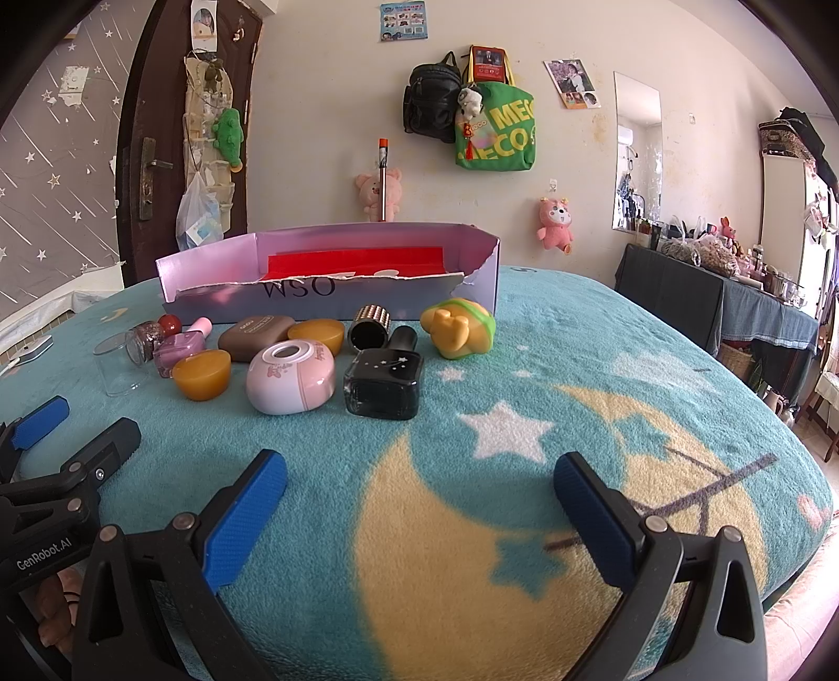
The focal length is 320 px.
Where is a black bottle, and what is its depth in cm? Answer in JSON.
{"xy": [383, 376], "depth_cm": 13.5}
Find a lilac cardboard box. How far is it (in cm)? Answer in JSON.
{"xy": [234, 296], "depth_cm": 23.0}
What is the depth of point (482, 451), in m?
0.123
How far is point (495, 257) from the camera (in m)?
0.229
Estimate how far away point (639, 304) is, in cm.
113.5
